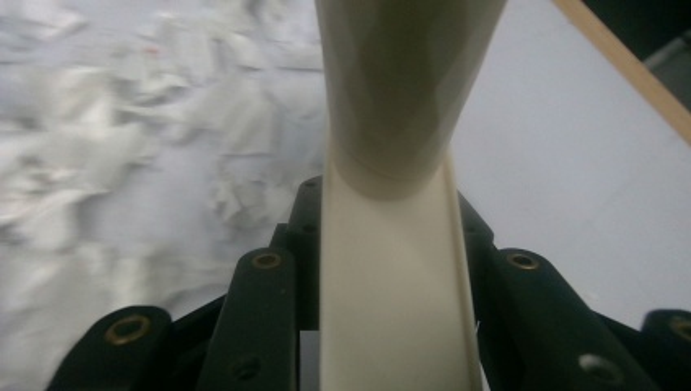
<question>Checking: how far is the spot at (67, 153) from my camera right now (centimeters)?</question>
<answer>11.8 centimeters</answer>
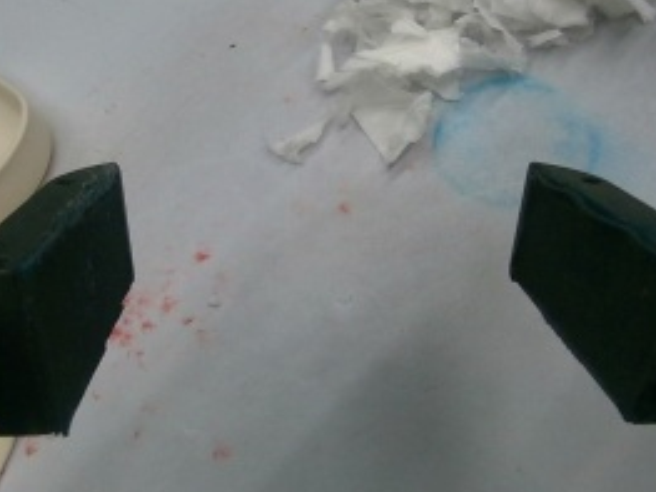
<question>Checking: how far is the spot at (43, 430) from my camera right now (centimeters)?</question>
<answer>7.6 centimeters</answer>
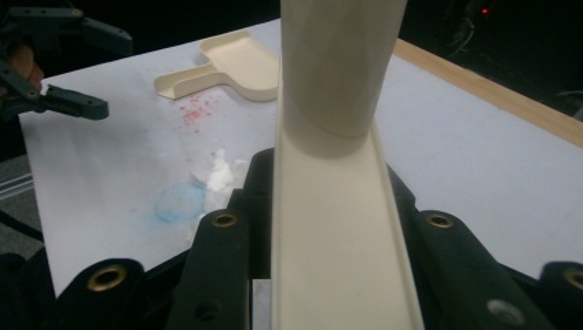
<question>Checking: how far is the spot at (52, 143) from my camera right now (centimeters)?</question>
<answer>31.4 centimeters</answer>
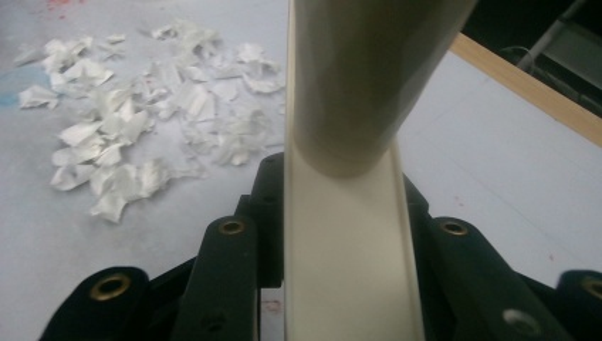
<question>Checking: how far is the spot at (84, 247) from my camera right now (centimeters)?</question>
<answer>17.7 centimeters</answer>
